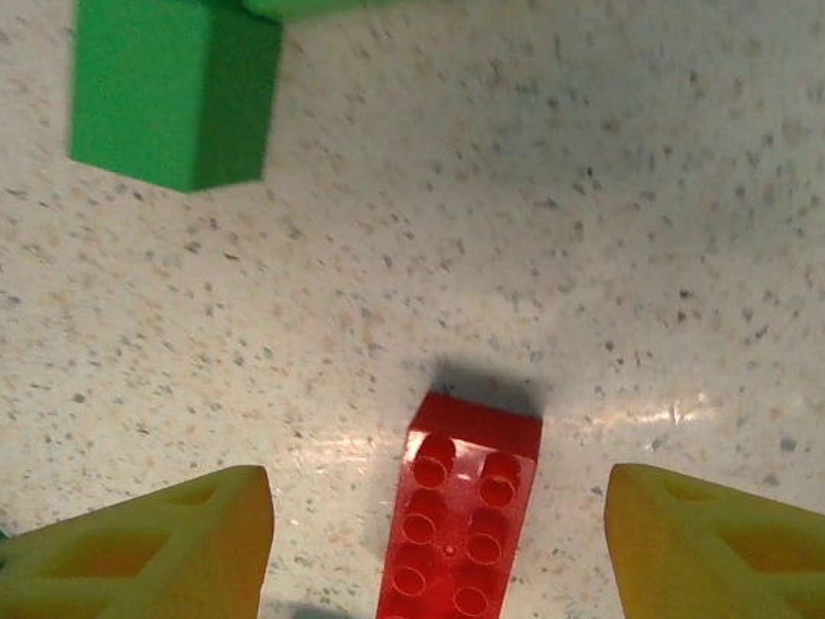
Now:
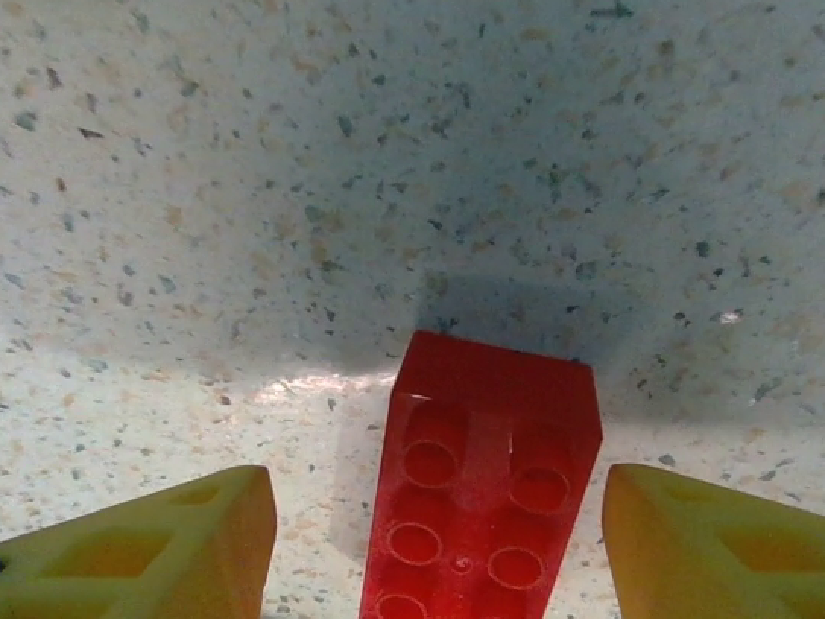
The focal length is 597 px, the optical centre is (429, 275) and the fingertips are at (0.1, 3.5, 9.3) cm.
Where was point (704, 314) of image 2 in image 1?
[613, 388]
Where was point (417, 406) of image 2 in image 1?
[423, 438]
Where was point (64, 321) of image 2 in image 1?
[196, 374]
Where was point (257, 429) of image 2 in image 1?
[318, 456]
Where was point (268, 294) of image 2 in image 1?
[332, 362]
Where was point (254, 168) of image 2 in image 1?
[329, 282]
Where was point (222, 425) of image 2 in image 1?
[294, 452]
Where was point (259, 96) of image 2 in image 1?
[336, 240]
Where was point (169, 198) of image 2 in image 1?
[275, 298]
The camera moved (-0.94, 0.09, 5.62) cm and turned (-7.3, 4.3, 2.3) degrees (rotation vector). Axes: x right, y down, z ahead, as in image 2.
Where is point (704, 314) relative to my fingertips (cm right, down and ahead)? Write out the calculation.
Match in image 1: (613, 388)
Lens distortion: small
Without the rotation = (613, 388) rotated by (7.3, -4.3, -2.3) degrees = (565, 303)
Disparity in x = 565 - 704 = -139 px
Pixels from centre = 565 - 429 = 136 px
Depth = (focal length * move right - pixels from centre * move ahead) / disparity = (597 * (-0.94) - 136 * 5.62) / (-139) = (-561.18 - 764.32) / (-139) = -1325.5 / (-139) = 9.5 cm
Right of the camera = (x - centre x) * depth / focal length = (704 - 429) * 9.5 / 597 = 4.4 cm
Down from the camera = (y - centre y) * depth / focal length = (314 - 275) * 9.5 / 597 = 0.6 cm
Offset = (right, down, depth) - fingertips = (4.4, 0.6, 9.5) - (0.1, 3.5, 9.3) = (4.3, -2.9, 0.2) cm
Would the fingertips close on that exact spot? no
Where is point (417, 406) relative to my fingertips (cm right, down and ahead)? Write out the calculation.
Match in image 1: (423, 438)
Lens distortion: small
Without the rotation = (423, 438) rotated by (7.3, -4.3, -2.3) degrees = (384, 360)
Disparity in y = 360 - 406 = -46 px
Pixels from centre = 360 - 275 = 85 px
Depth = (focal length * move down - pixels from centre * move ahead) / disparity = (597 * 0.09 - 85 * 5.62) / (-46) = (53.73 - 477.7) / (-46) = -423.97 / (-46) = 9.2 cm
Right of the camera = (x - centre x) * depth / focal length = (417 - 429) * 9.2 / 597 = -0.2 cm
Down from the camera = (y - centre y) * depth / focal length = (406 - 275) * 9.2 / 597 = 2.0 cm
Offset = (right, down, depth) - fingertips = (-0.2, 2.0, 9.2) - (0.1, 3.5, 9.3) = (-0.3, -1.5, -0.1) cm
Would the fingertips close on that exact spot? maybe
